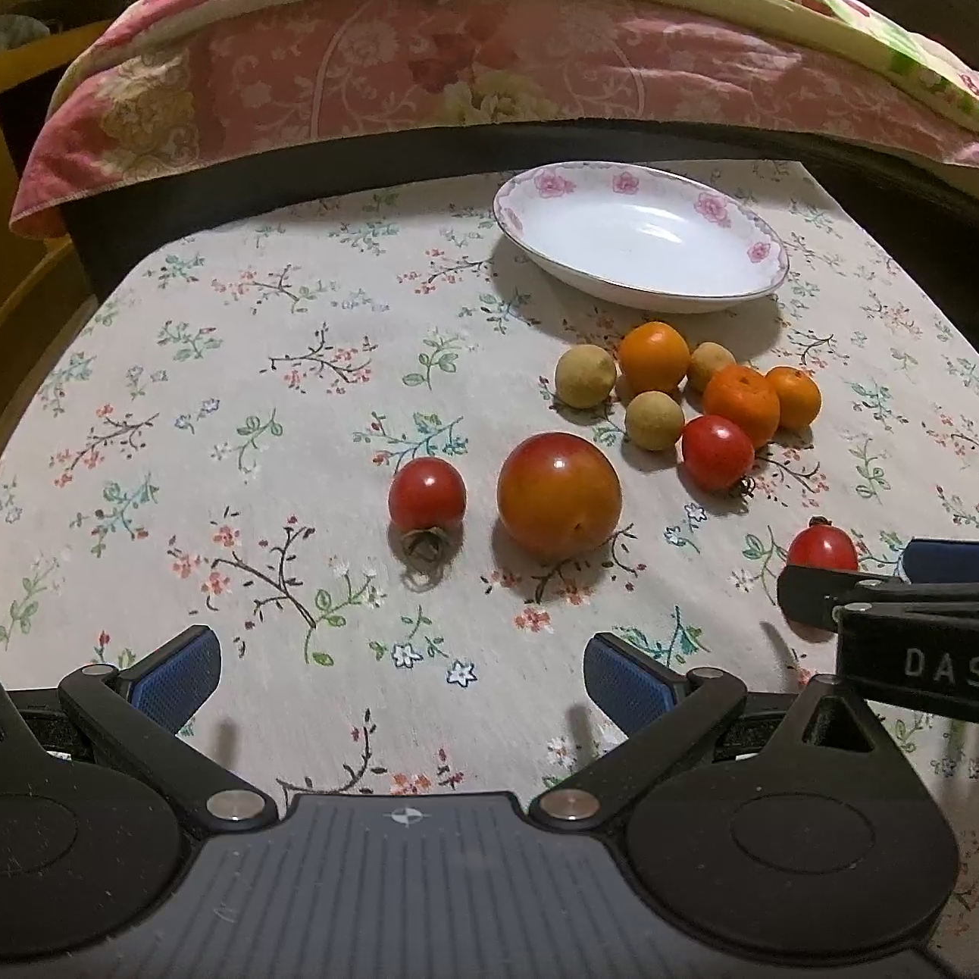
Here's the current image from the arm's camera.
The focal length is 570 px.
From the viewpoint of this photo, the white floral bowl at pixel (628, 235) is 0.322 m away.
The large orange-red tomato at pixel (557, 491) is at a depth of 0.174 m.
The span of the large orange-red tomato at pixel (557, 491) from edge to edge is 0.042 m.
